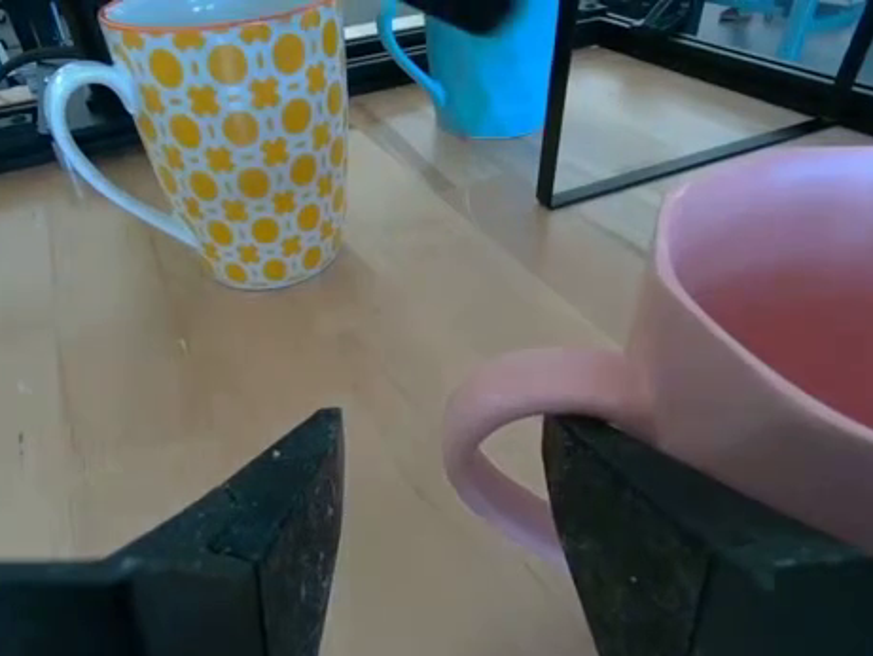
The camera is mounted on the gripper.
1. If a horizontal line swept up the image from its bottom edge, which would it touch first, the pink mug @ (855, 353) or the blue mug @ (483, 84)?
The pink mug
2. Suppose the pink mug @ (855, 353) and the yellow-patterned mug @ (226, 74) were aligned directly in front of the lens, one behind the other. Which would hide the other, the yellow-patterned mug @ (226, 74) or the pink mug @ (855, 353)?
The pink mug
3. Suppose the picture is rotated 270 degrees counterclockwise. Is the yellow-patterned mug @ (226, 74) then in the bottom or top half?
Top
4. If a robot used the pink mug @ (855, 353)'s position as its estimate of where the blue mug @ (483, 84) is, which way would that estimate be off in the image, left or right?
Right
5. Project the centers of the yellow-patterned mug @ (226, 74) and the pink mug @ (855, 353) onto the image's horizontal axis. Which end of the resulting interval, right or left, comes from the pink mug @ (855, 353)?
Right
